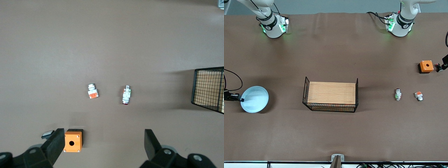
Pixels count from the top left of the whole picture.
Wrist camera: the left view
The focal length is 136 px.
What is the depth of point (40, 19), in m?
0.592
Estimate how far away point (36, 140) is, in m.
0.634
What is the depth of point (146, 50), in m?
0.601
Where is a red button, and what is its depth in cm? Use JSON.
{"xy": [126, 95], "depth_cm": 57.9}
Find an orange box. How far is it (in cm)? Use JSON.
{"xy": [73, 140], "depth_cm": 57.1}
